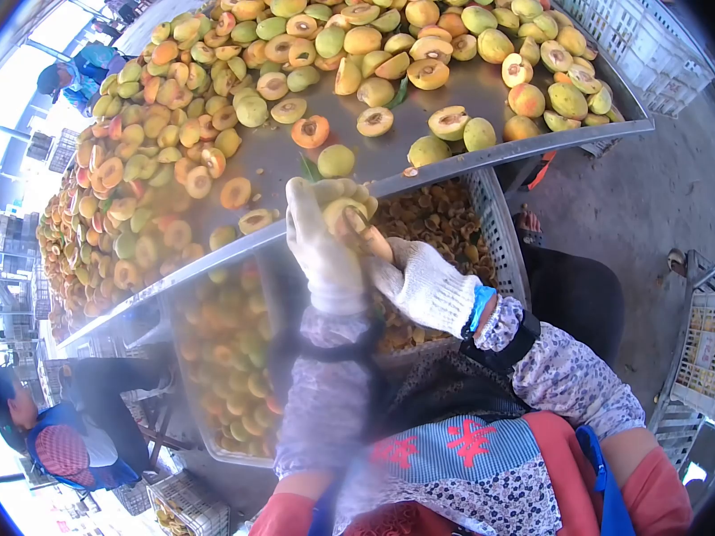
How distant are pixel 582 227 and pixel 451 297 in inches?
24.76

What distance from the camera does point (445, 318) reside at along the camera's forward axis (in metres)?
0.236

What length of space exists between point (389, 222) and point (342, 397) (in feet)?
1.510

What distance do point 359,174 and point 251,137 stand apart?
22.5 cm

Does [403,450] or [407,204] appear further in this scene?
[407,204]

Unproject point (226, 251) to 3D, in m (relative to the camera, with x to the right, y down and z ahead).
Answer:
(-0.184, -0.023, 0.356)

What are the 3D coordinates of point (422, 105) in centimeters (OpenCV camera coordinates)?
(10.1, -25.3, 36.7)

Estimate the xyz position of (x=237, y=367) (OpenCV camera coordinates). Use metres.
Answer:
(-0.271, 0.224, 0.550)

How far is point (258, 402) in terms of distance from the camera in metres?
0.540

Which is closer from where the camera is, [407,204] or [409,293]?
[409,293]

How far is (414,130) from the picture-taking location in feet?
1.215

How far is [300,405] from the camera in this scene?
264 millimetres

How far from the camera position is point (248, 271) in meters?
0.549

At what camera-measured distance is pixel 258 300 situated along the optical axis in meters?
0.541

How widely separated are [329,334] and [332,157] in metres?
0.236

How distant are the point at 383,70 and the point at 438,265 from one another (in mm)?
299

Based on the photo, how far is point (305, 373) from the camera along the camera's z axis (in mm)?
266

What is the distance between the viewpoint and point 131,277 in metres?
0.407

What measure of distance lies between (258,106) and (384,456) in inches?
20.43

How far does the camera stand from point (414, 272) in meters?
0.251
